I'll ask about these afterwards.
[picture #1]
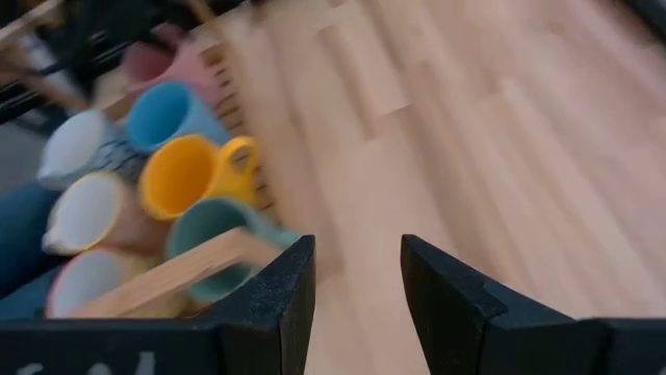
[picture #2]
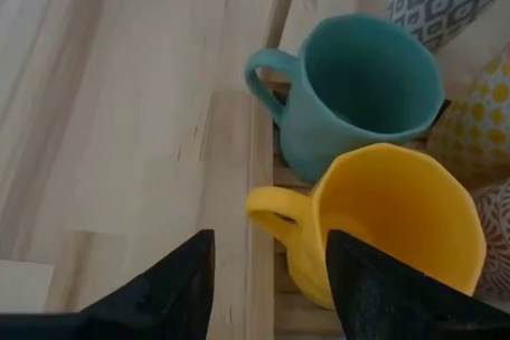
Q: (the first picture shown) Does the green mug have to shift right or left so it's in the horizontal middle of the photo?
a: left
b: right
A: b
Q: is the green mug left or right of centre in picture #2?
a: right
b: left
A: a
